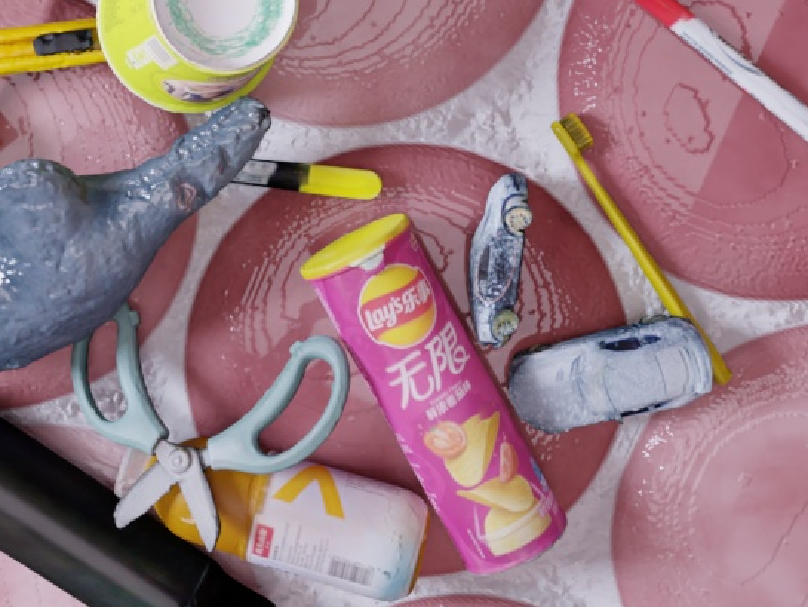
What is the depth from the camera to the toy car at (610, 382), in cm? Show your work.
Edges: (509, 400), (708, 350)
Actual span parallel to the image plane ≈ 12.3 cm
Span in pixels = √((708 - 509)² + (400 - 350)²) = 205 px
Focal length ≈ 1360 px
Depth = focal length · actual span / span in pixels = 1360 · 12.3 / 205 = 81.6 cm
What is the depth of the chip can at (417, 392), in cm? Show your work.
Edges: (349, 233), (525, 562)
Actual span parallel to the image plane ≈ 22.2 cm
Span in pixels = √((525 - 349)² + (562 - 233)²) = 373 px
Depth = focal length · actual span / span in pixels = 1360 · 22.2 / 373 = 80.9 cm
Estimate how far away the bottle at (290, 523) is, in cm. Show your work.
Edges: (159, 499), (417, 575)
Actual span parallel to the image plane ≈ 16.4 cm
Span in pixels = √((417 - 159)² + (575 - 499)²) = 269 px
Depth = focal length · actual span / span in pixels = 1360 · 16.4 / 269 = 82.9 cm
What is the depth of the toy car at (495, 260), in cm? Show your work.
Edges: (511, 172), (488, 348)
Actual span parallel to the image plane ≈ 10.6 cm
Span in pixels = √((511 - 488)² + (348 - 172)²) = 177 px
Depth = focal length · actual span / span in pixels = 1360 · 10.6 / 177 = 81.4 cm
